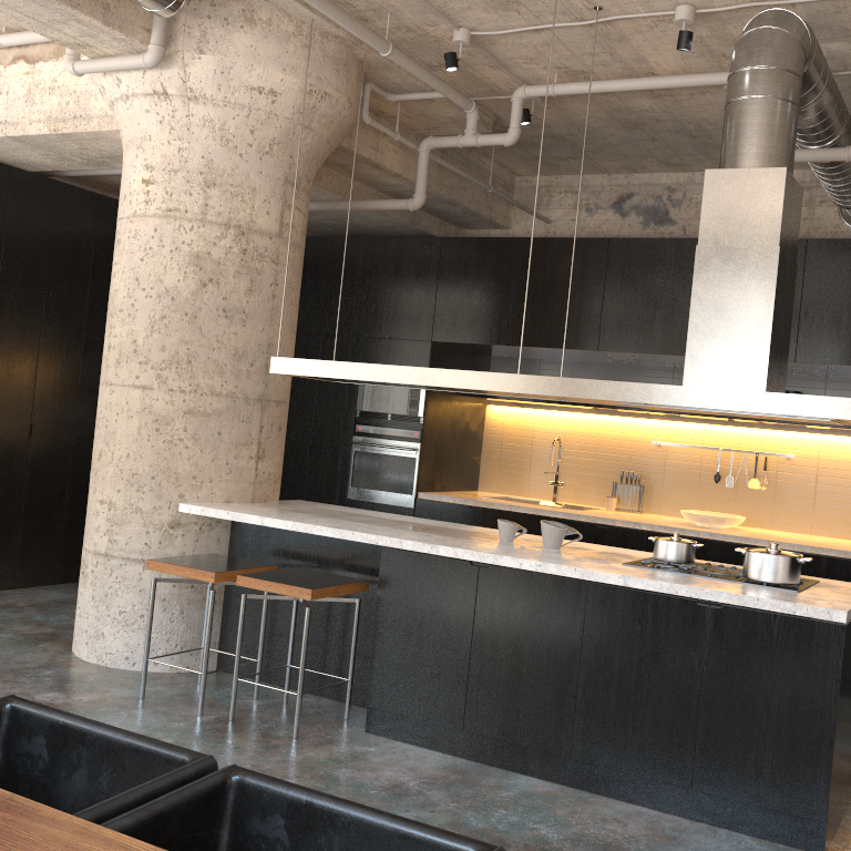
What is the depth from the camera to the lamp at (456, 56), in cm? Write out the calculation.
Edges: (465, 27), (448, 72)
Real size across the view ≈ 27.8 cm
Apparent size = √((465 − 448)² + (72 − 27)²) = 48 px
Focal length ≈ 980 px
Distance = focal length × real size ÷ apparent size = 980 × 27.8 ÷ 48 = 567.6 cm
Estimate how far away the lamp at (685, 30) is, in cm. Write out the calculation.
Edges: (686, 4), (681, 51)
Real size across the view ≈ 24.6 cm
Apparent size = √((686 − 681)² + (51 − 4)²) = 47 px
Distance = focal length × real size ÷ apparent size = 980 × 24.6 ÷ 47 = 512.9 cm
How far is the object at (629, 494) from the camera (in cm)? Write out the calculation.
Edges: (627, 471), (627, 511)
Real size across the view ≈ 33.2 cm
Apparent size = 511 − 471 = 40 px
Distance = focal length × real size ÷ apparent size = 980 × 33.2 ÷ 40 = 813.4 cm
